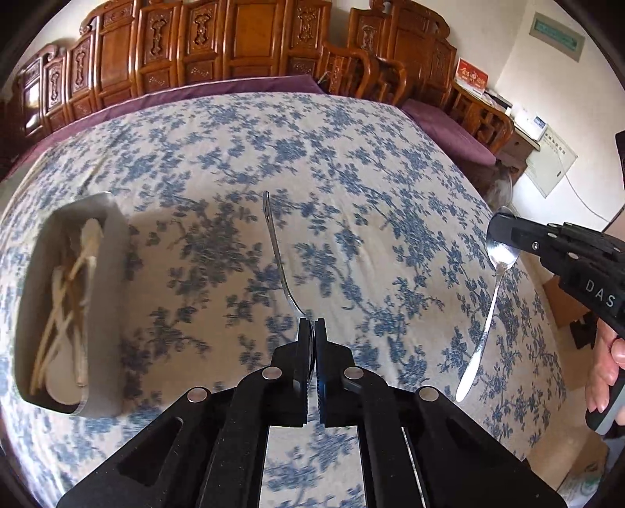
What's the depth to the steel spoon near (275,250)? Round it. 9in.
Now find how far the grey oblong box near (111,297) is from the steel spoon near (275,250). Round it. 6in.
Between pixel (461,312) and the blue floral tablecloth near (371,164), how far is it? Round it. 10in.
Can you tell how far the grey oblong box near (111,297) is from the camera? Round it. 6in.
